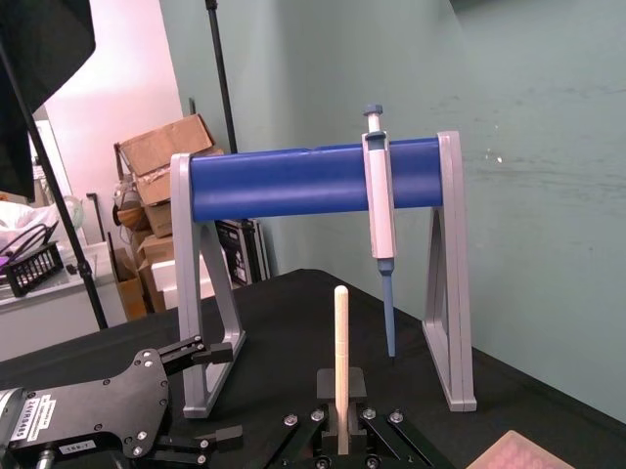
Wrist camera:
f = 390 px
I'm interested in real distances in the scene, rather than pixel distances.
| direct distance the spot at pixel x=228, y=231–the spot at pixel x=333, y=91 | 82.1 cm |
| depth at the spot at pixel x=539, y=51 | 59.2 cm |
| the spot at pixel x=228, y=231 depth (from camera) | 165.1 cm |
| depth offset the spot at pixel x=149, y=75 relative to the spot at pixel x=499, y=181 | 159.0 cm |
| the spot at pixel x=18, y=290 vs the spot at pixel x=36, y=366 depth delta | 42.5 cm |
